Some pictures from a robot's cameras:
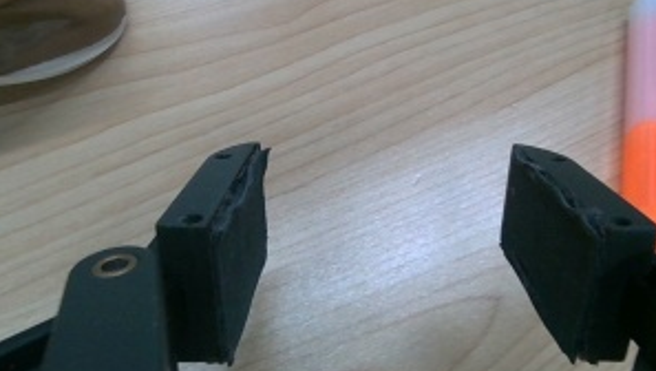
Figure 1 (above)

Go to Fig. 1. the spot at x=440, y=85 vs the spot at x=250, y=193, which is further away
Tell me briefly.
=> That would be the spot at x=440, y=85.
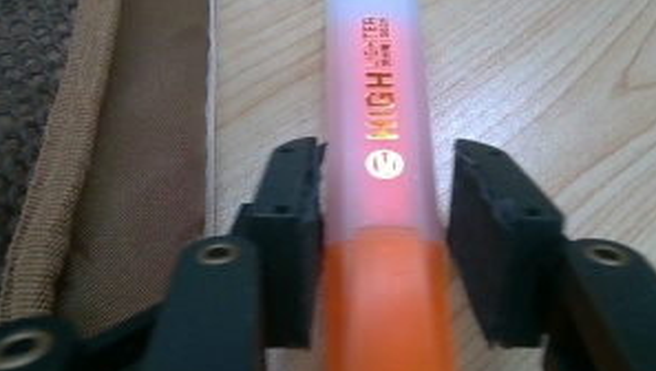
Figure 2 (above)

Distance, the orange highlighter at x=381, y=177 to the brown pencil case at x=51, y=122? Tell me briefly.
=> Roughly 6.0 centimeters in a straight line.
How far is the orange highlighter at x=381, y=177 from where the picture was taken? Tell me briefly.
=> Roughly 9.3 centimeters from the viewpoint.
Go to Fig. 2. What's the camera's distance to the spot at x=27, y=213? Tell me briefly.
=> Its depth is about 8.2 centimeters.
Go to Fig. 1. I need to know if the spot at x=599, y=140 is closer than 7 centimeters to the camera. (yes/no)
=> no
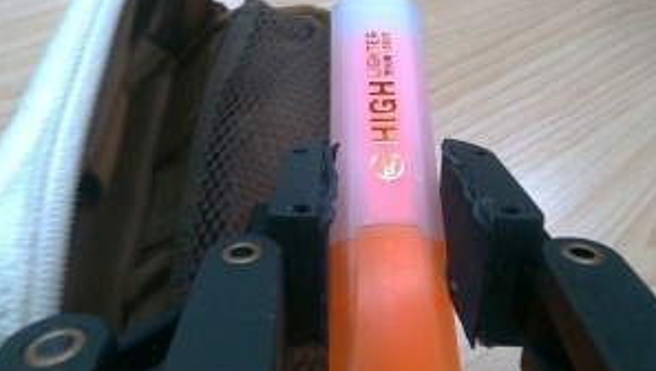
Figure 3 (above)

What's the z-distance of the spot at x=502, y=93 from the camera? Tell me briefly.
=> 24.9 centimeters.
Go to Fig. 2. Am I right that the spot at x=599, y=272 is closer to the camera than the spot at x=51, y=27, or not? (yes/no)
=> yes
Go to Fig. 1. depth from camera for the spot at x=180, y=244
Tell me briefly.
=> Around 7.6 centimeters.
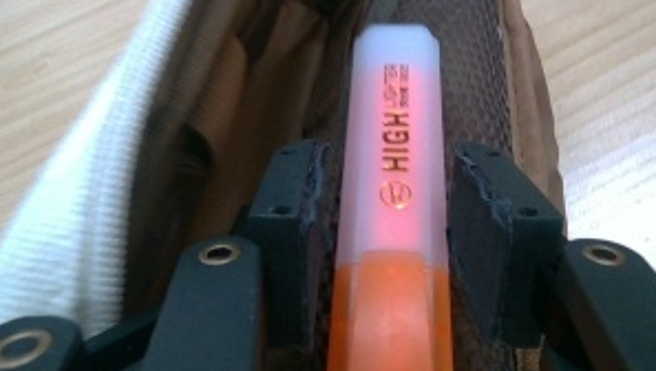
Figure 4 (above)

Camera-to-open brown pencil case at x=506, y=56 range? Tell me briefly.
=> Roughly 15.9 centimeters.
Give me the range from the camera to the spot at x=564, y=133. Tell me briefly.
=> 18.0 centimeters or so.
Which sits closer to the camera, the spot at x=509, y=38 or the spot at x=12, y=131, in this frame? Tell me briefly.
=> The spot at x=509, y=38 is nearer.
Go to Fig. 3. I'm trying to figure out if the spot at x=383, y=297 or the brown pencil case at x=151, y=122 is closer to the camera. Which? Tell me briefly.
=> Looks like the spot at x=383, y=297.
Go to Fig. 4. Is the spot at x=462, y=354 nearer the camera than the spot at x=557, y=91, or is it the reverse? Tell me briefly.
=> Should be the spot at x=462, y=354.
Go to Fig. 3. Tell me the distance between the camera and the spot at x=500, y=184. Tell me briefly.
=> Depth: 8.6 centimeters.
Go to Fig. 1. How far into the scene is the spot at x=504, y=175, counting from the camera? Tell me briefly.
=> Around 14.8 centimeters.
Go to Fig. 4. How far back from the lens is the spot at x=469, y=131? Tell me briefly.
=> Around 13.8 centimeters.
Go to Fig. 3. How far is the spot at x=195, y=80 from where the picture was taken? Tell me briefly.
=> I'd estimate 22.7 centimeters.
